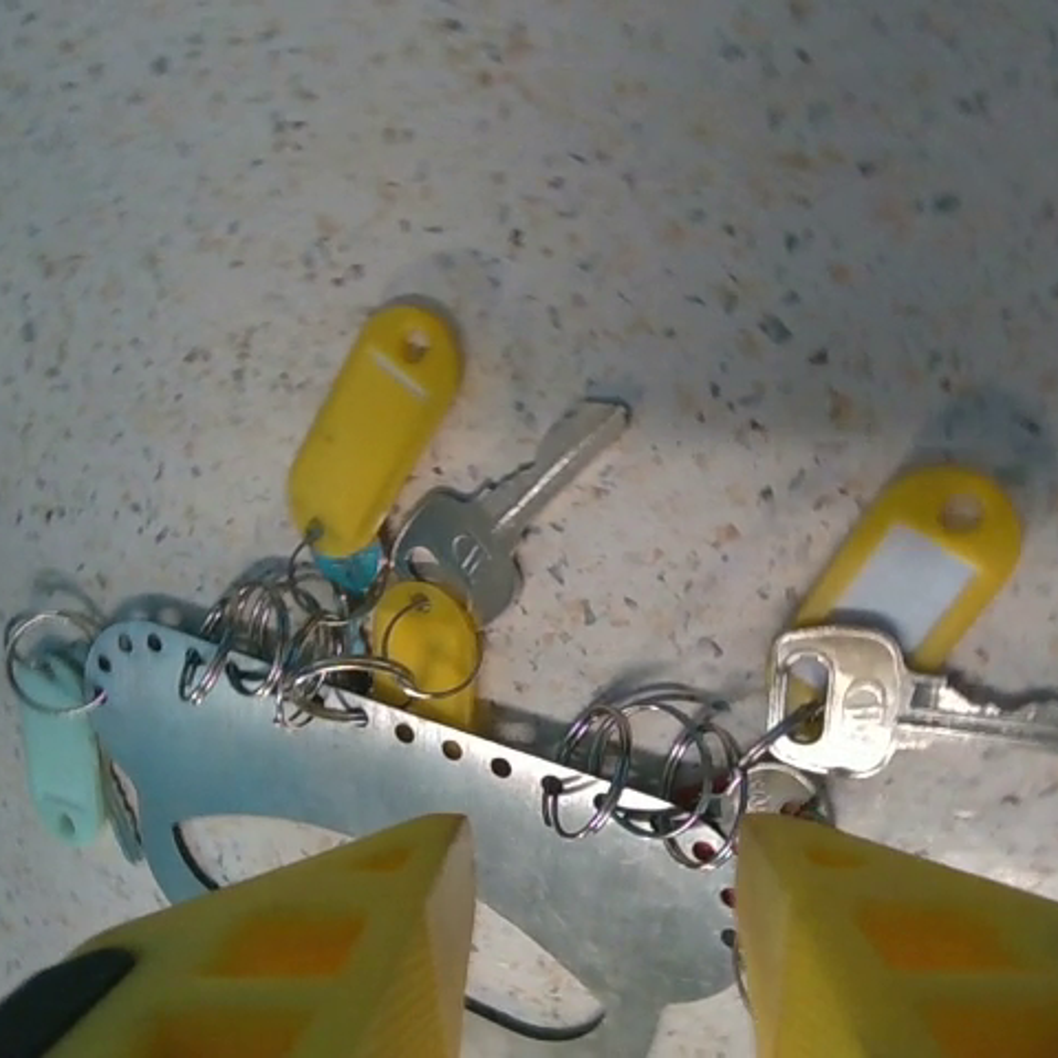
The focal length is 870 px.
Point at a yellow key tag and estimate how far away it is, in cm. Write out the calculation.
Pixel: (391, 397)
Opposite edges: (315, 537), (434, 313)
Apparent span = √((434 - 315)² + (537 - 313)²) = 254 px
True span ≈ 4.7 cm
Distance from the camera = focal length × true span / apparent span = 870 × 4.7 / 254 = 16.1 cm
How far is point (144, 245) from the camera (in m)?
0.165
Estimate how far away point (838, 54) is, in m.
0.119
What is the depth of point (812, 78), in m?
0.121
